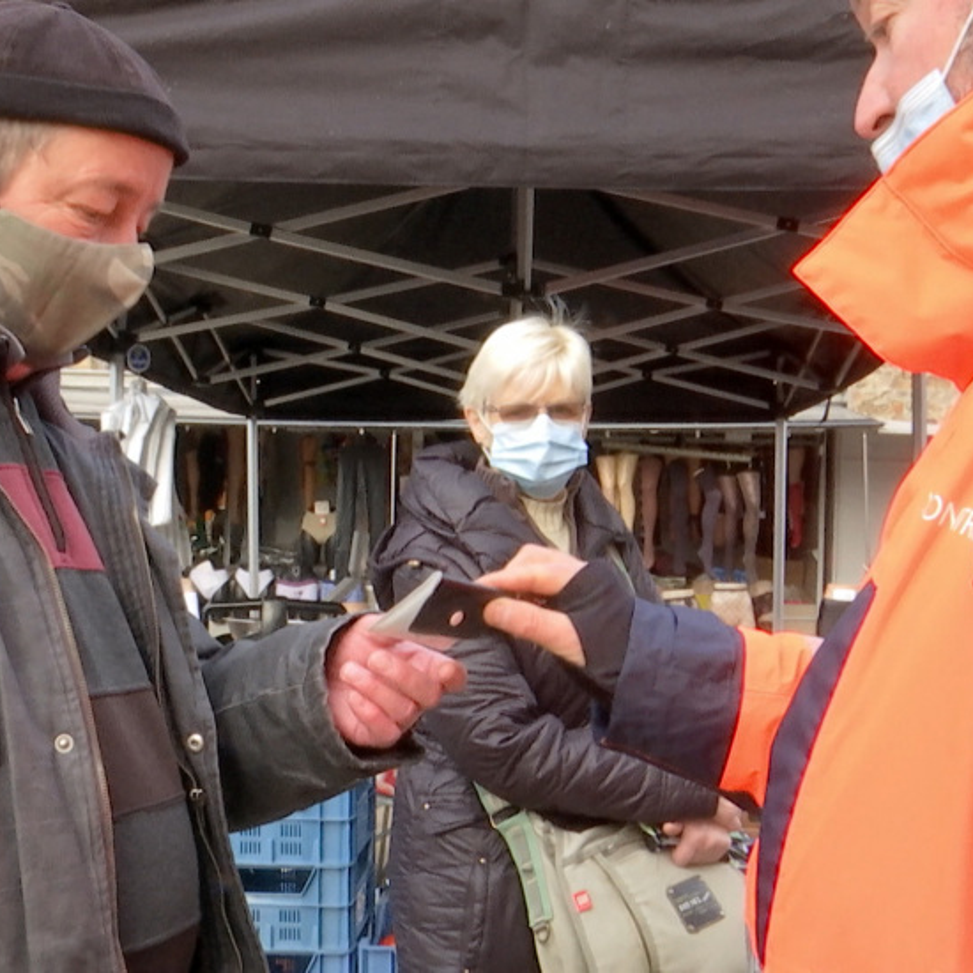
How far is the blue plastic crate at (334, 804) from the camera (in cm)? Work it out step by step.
Endpoints: (288, 819), (371, 778)
Real size ≈ 30.1 cm
Apparent size = sqrt((371 - 288)^2 + (819 - 778)^2) = 93 px
Focal length ≈ 1120 px
Depth = focal length * real size / apparent size = 1120 * 30.1 / 93 = 362.5 cm
